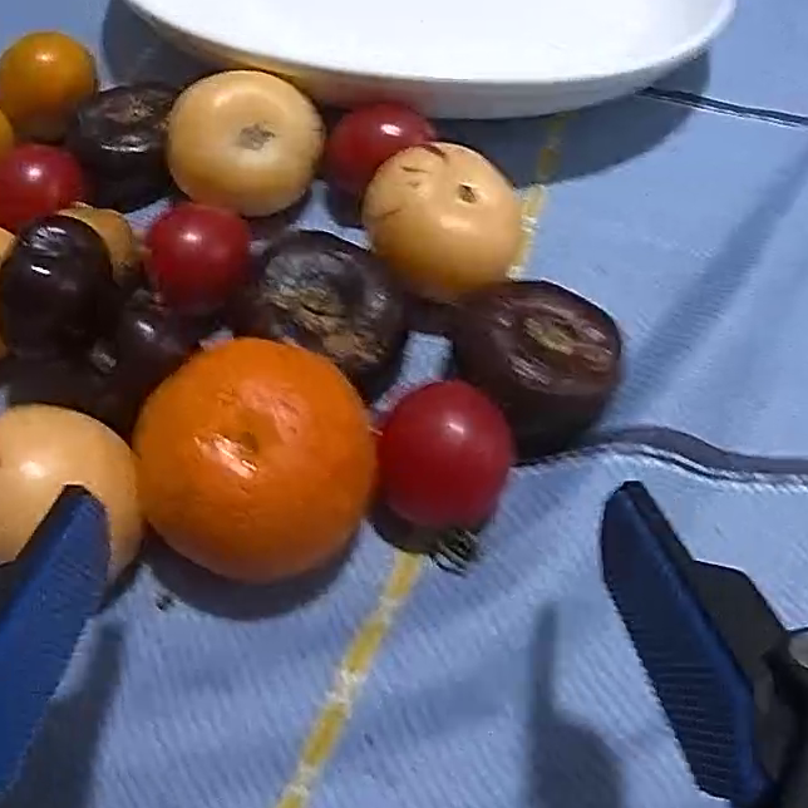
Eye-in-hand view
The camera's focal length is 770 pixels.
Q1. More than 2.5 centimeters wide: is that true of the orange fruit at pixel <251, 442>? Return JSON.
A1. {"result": true}

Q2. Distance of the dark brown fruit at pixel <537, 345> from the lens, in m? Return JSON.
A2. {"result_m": 0.171}

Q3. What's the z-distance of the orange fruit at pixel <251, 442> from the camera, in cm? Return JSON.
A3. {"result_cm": 13.3}

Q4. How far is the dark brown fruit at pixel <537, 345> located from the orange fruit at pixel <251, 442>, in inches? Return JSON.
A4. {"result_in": 2.8}

